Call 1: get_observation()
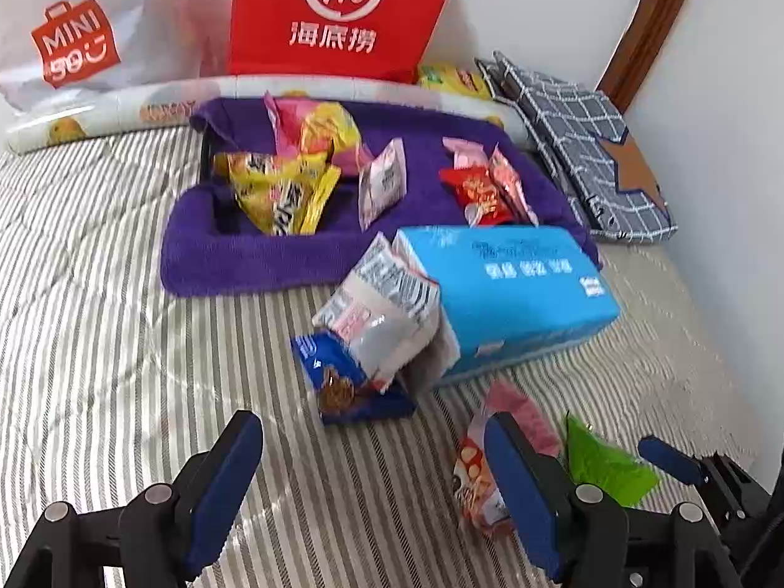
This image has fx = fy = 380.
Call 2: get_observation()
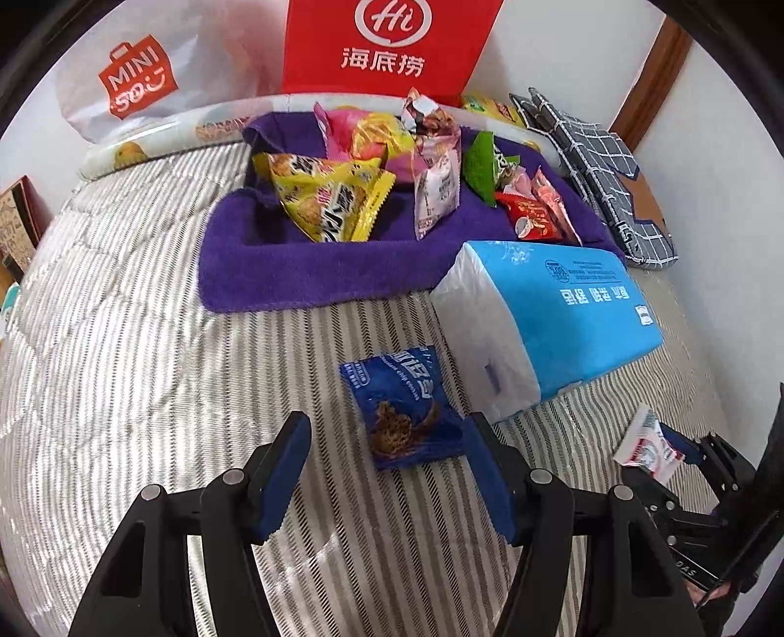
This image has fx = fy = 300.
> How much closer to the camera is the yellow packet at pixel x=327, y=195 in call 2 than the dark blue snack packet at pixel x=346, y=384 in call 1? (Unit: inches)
2.0 in
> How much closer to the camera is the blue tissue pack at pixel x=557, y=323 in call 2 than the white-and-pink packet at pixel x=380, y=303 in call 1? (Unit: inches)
3.1 in
